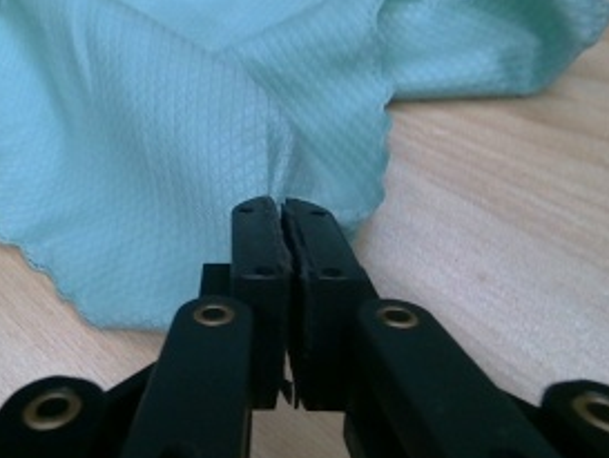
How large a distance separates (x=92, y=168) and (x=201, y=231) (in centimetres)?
4.6

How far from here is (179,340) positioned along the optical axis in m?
0.064

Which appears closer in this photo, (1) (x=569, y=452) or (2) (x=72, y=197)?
(1) (x=569, y=452)

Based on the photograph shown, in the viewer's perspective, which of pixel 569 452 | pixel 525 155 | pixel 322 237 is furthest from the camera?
pixel 525 155

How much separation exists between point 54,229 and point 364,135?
0.089 metres

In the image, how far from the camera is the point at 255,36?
0.147 m

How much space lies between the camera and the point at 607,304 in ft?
0.417

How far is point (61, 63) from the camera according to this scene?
0.147 metres

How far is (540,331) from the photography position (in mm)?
125

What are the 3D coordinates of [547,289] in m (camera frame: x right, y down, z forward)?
(0.059, 0.015, 0.129)

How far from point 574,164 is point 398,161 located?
0.153 feet

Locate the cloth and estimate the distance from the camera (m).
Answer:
(134, 123), 0.123 m

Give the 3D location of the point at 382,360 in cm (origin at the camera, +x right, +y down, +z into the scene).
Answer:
(1.0, 1.7, 6.4)

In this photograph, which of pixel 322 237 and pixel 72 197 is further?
pixel 72 197

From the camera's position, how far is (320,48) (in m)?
0.136

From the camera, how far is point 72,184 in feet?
0.441

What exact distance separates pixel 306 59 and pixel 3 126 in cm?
10.4

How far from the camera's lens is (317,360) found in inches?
3.07
